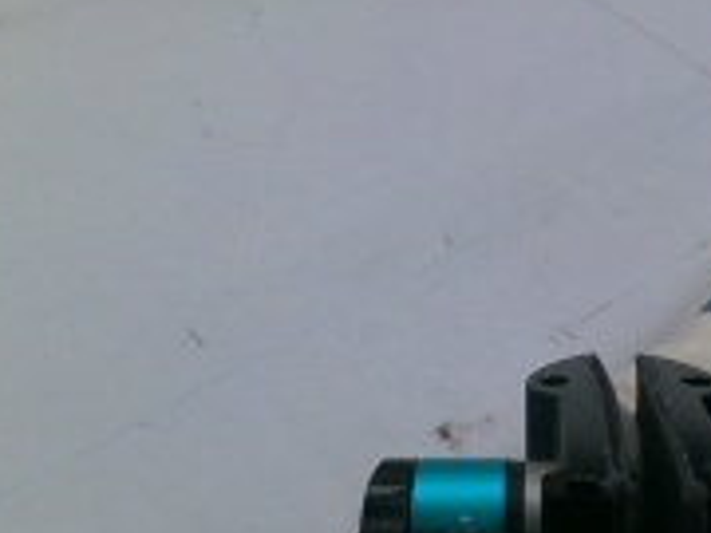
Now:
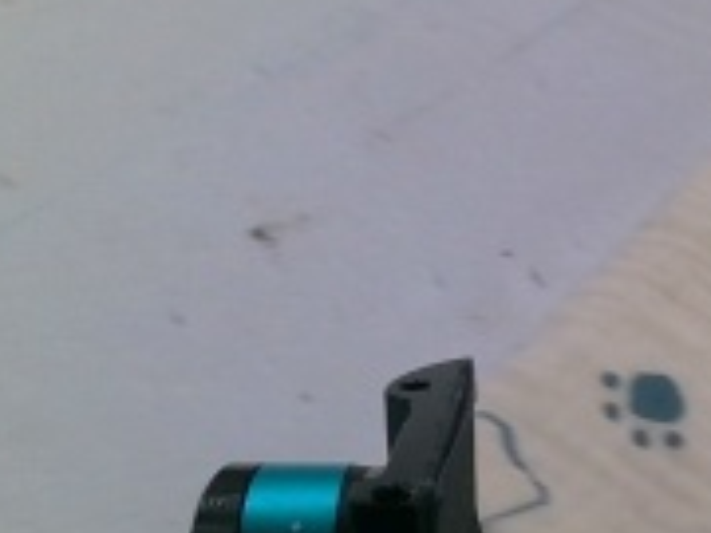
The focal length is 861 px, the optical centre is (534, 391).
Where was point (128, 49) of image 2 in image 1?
[320, 200]
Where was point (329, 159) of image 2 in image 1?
[514, 353]
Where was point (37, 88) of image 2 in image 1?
[231, 234]
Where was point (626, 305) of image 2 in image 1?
out of view
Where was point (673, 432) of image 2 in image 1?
out of view
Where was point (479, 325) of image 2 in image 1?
out of view
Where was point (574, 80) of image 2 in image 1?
out of view
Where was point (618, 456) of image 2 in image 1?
out of view
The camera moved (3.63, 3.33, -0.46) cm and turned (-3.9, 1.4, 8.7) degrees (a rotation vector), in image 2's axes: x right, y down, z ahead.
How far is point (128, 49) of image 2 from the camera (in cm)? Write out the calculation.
In image 1: (320, 200)
Lens distortion: small
With the camera's turn undone = (320, 200) rotated by (3.9, -1.4, -8.7) degrees = (262, 173)
Shift in x = 262 - 128 = 134 px
Pixels from centre = 262 - 534 = -272 px
Depth = (focal length · move right - pixels from centre · move ahead) / shift = (861 · 3.63 - (-272) · (-0.46)) / 134 = (3125.43 - 125.12) / 134 = 3000.31 / 134 = 22.4 cm
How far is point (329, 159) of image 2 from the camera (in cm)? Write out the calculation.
In image 1: (514, 353)
Lens distortion: small
With the camera's turn undone = (514, 353) rotated by (3.9, -1.4, -8.7) degrees = (483, 299)
Shift in x = 483 - 329 = 154 px
Pixels from centre = 483 - 534 = -51 px
Depth = (focal length · move right - pixels from centre · move ahead) / shift = (861 · 3.63 - (-51) · (-0.46)) / 154 = (3125.43 - 23.46) / 154 = 3101.97 / 154 = 20.1 cm
